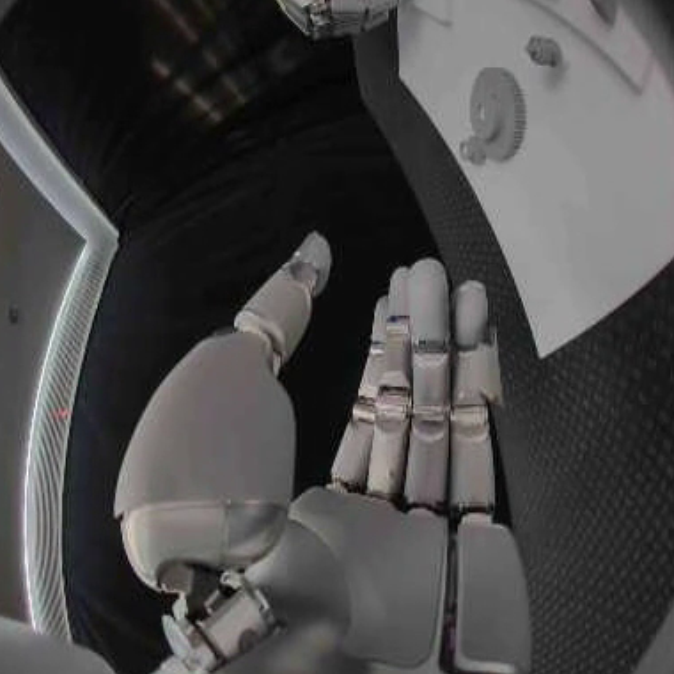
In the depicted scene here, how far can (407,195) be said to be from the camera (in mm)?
920

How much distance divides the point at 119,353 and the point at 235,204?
97.5 centimetres

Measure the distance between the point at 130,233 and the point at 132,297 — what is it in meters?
0.64

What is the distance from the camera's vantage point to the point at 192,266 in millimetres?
1085

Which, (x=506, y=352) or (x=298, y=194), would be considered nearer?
(x=506, y=352)

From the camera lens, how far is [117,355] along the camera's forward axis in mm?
1077

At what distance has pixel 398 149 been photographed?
403 millimetres

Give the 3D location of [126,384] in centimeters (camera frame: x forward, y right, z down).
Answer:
(99.5, -112.6, 19.0)

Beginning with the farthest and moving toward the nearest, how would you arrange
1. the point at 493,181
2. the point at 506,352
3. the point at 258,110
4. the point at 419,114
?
the point at 258,110 → the point at 419,114 → the point at 506,352 → the point at 493,181

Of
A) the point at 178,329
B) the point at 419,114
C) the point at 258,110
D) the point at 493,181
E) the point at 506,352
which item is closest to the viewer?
the point at 493,181

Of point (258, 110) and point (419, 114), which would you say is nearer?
point (419, 114)

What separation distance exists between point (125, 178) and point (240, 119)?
0.97m

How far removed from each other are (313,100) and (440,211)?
141.7cm

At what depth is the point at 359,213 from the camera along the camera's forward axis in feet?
3.08

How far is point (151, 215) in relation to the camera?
4.593 feet

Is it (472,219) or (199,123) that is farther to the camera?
(199,123)

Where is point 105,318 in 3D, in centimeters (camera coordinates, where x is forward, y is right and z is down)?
(122.4, -161.0, -13.1)

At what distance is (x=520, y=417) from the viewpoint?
0.650 ft

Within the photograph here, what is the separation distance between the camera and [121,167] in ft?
3.82

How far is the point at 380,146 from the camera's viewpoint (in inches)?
40.99

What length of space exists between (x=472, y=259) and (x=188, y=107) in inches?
66.61

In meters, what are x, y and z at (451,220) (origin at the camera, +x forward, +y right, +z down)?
(0.283, 0.147, -0.120)

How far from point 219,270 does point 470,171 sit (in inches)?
42.11
